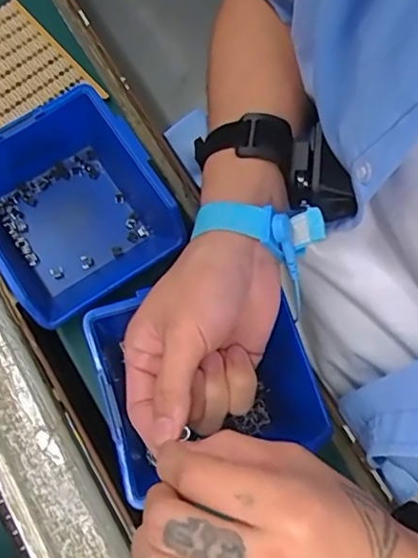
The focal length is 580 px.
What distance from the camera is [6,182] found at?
0.423 m

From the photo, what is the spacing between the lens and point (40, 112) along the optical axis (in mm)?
388

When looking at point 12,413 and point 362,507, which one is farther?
point 12,413

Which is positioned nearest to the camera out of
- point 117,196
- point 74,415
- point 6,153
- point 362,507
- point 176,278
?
point 362,507

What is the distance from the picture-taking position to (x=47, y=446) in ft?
1.107

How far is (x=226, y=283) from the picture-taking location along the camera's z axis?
12.48 inches

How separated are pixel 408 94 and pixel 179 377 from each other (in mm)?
176

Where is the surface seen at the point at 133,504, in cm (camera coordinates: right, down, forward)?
(-4.4, 12.8, 33.6)

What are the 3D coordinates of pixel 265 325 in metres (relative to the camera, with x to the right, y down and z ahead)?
(0.033, 0.027, 0.347)

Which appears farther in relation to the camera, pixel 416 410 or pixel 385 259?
pixel 385 259

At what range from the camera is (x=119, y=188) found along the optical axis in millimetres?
445

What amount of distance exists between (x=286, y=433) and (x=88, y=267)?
0.596 ft

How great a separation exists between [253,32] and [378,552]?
12.76 inches

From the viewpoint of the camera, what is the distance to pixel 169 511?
0.237 meters

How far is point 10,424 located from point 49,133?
8.02 inches

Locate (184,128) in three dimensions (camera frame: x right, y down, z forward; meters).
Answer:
(-0.021, -0.133, 0.504)

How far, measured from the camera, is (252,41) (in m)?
0.398

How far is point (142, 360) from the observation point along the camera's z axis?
1.084 feet

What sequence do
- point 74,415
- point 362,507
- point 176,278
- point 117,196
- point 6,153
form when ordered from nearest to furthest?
point 362,507 → point 176,278 → point 74,415 → point 6,153 → point 117,196

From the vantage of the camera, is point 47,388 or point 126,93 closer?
point 47,388

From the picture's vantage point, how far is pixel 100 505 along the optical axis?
334 millimetres

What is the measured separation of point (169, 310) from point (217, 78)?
186 mm

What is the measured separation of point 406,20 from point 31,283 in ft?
0.968
